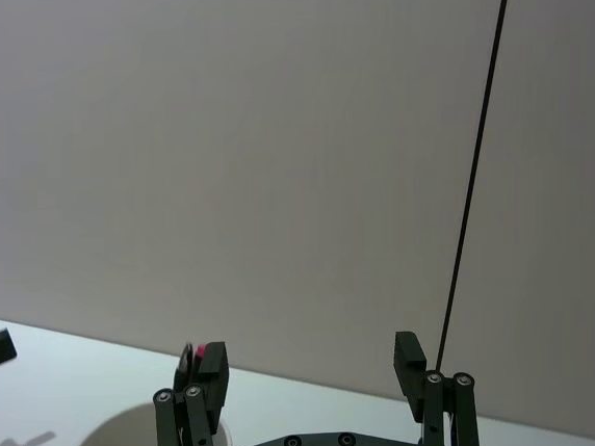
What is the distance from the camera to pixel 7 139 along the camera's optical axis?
448 millimetres

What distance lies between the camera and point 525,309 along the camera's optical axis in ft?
1.171

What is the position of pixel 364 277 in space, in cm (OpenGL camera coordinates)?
(6.4, -5.2, -38.9)

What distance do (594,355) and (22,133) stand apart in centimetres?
60.2

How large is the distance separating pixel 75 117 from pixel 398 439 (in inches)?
17.64

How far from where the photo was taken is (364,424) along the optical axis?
389 millimetres

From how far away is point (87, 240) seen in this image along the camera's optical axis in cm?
46.5

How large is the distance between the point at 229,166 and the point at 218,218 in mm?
55

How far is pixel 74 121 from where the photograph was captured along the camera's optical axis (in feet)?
1.371

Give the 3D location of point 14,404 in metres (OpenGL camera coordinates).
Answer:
(-0.284, -0.182, -0.406)

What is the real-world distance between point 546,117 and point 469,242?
11.4 cm

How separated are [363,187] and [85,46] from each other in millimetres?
293

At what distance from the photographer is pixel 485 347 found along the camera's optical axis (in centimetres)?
38.0

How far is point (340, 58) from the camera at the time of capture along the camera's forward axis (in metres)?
0.329

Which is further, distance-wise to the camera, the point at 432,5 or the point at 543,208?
the point at 543,208

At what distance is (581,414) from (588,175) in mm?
230

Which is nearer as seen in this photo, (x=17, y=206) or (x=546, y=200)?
(x=546, y=200)

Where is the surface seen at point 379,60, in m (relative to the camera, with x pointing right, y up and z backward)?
(0.064, 0.128, -0.322)

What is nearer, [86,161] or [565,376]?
[565,376]

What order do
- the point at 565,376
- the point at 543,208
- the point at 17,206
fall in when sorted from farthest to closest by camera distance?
the point at 17,206, the point at 565,376, the point at 543,208

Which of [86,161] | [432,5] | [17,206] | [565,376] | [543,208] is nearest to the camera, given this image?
[432,5]

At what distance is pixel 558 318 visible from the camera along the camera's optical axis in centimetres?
35.2

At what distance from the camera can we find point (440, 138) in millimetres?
329
